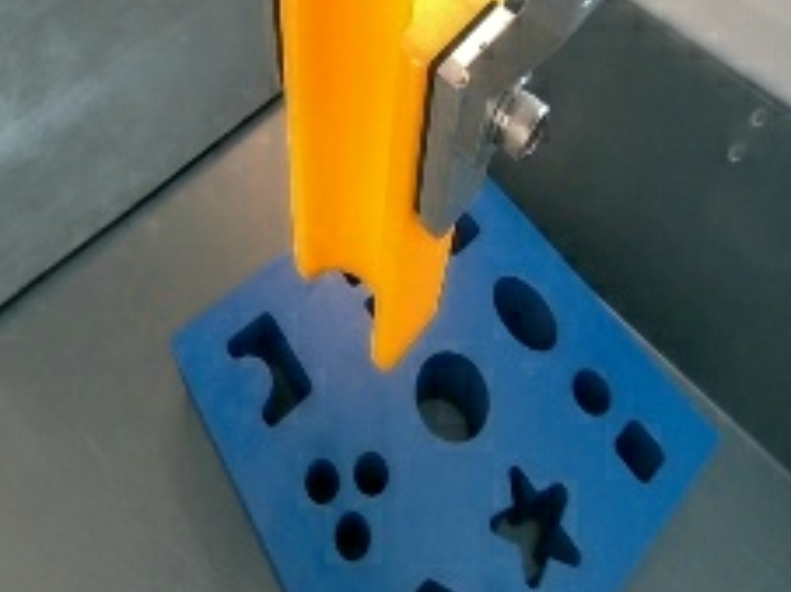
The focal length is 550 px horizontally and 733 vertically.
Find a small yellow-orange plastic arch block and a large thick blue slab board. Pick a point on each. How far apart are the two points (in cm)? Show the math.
Small yellow-orange plastic arch block: pixel (369, 1), depth ≈ 13.3 cm
Large thick blue slab board: pixel (509, 474), depth ≈ 29.8 cm
Offset across the image ≈ 16.6 cm
Depth offset = 29.8 - 13.3 = 16.5 cm
Distance = √(offset across the image² + depth offset²) = √(16.6² + 16.5²) = 23.4 cm
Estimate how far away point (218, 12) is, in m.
0.469
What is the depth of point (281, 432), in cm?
30.2
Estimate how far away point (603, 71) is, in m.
0.365
